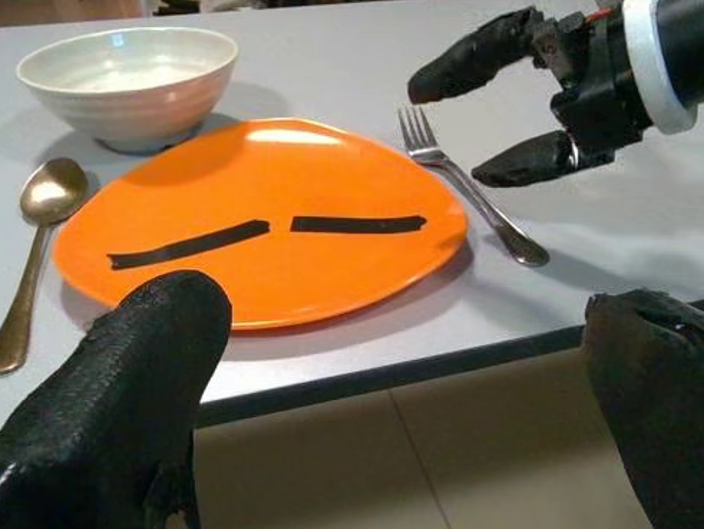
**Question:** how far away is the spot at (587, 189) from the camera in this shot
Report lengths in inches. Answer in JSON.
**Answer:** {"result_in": 15.2}

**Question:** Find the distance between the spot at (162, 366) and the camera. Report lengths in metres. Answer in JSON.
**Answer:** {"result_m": 0.075}

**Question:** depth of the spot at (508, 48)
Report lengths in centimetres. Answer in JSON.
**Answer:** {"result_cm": 26.0}

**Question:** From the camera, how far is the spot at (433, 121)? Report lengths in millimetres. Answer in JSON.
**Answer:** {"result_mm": 472}

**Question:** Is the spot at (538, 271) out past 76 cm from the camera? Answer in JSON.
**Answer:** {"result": false}

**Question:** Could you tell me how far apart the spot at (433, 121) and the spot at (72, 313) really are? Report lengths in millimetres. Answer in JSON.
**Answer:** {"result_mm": 306}

